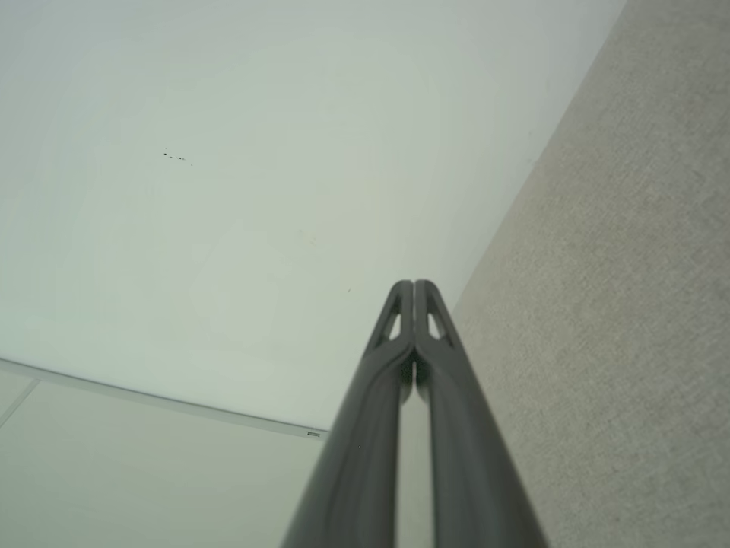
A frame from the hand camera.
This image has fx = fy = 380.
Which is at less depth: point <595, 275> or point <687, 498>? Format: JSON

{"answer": "point <687, 498>"}

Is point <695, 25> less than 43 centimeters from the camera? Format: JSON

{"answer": true}

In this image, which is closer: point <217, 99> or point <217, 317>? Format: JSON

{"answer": "point <217, 99>"}

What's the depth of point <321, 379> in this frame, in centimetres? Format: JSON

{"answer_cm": 97}

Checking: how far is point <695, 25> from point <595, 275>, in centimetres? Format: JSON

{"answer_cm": 16}

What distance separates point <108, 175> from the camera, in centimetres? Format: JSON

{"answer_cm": 72}

